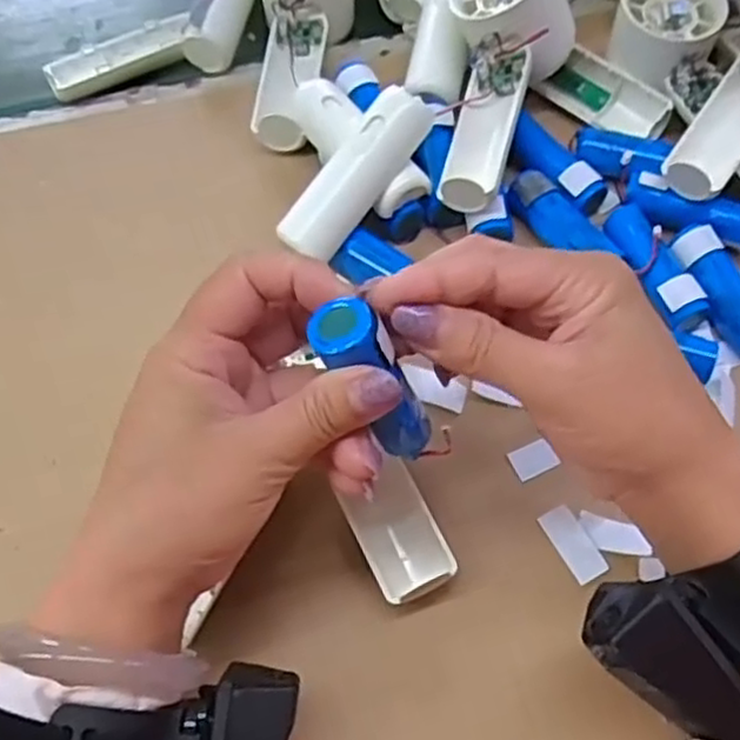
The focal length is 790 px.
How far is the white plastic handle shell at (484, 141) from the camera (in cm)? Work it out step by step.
Edges: (511, 54), (465, 215)
True size ~ 8.6 cm
Apparent size = sqrt((511 - 465)**2 + (215 - 54)**2) = 167 px
Distance = focal length * true size / apparent size = 790 * 8.6 / 167 = 40.7 cm
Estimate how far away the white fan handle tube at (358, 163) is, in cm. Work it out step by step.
Edges: (417, 96), (298, 253)
True size ~ 10.0 cm
Apparent size = sqrt((417 - 298)**2 + (253 - 96)**2) = 197 px
Distance = focal length * true size / apparent size = 790 * 10.0 / 197 = 40.1 cm
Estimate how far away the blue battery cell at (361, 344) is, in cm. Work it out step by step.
Edges: (328, 301), (408, 460)
True size ~ 6.2 cm
Apparent size = sqrt((408 - 328)**2 + (460 - 301)**2) = 178 px
Distance = focal length * true size / apparent size = 790 * 6.2 / 178 = 27.5 cm
